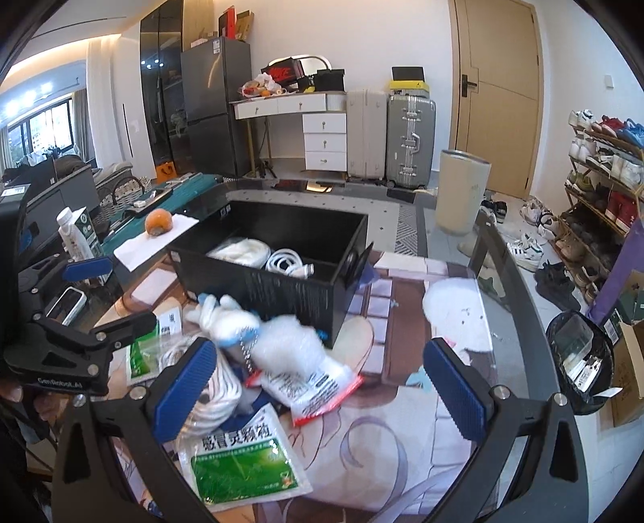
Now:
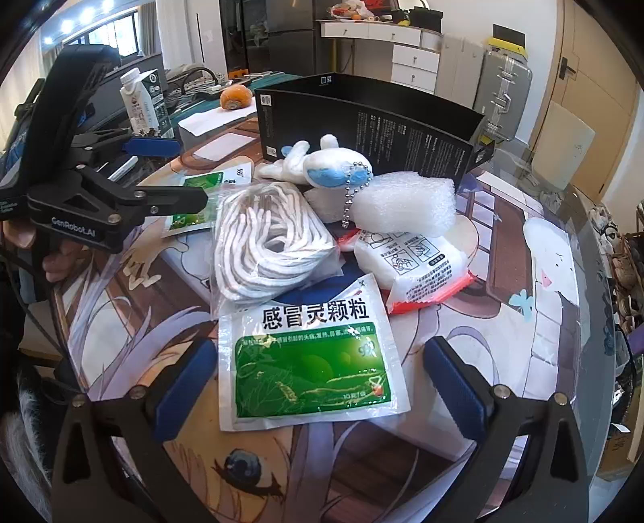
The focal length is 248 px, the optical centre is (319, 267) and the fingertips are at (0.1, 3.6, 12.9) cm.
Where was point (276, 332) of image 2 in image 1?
[213, 452]
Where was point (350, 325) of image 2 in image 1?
[259, 442]
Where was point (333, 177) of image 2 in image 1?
[230, 343]
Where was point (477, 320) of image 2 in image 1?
[375, 409]
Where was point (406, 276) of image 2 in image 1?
[298, 401]
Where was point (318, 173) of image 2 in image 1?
[219, 343]
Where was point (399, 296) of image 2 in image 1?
[297, 415]
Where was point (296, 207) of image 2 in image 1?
[214, 361]
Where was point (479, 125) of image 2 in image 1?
[355, 233]
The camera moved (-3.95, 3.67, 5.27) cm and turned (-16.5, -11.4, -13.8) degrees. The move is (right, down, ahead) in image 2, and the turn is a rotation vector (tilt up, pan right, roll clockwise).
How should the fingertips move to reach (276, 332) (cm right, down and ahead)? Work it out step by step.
In image 1: (213, 452)
Lens distortion: too large to triangulate
Estimated depth: about 11.0 cm
Right of the camera = (x - centre x) * depth / focal length = (276 - 319) * 11.0 / 248 = -1.9 cm
Down from the camera = (y - centre y) * depth / focal length = (332 - 267) * 11.0 / 248 = 2.9 cm
From the fingertips = (right, down, depth) - fingertips = (-1.9, 2.9, 11.0) - (0.1, 3.6, 12.9) = (-2.0, -0.7, -1.9) cm
Between the fingers? maybe
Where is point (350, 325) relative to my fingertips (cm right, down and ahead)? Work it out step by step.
In image 1: (259, 442)
Lens distortion: too large to triangulate
Estimated depth: about 11.2 cm
Right of the camera = (x - centre x) * depth / focal length = (350 - 319) * 11.2 / 248 = 1.4 cm
Down from the camera = (y - centre y) * depth / focal length = (325 - 267) * 11.2 / 248 = 2.6 cm
From the fingertips = (right, down, depth) - fingertips = (1.4, 2.6, 11.2) - (0.1, 3.6, 12.9) = (1.3, -1.0, -1.7) cm
Between the fingers? maybe
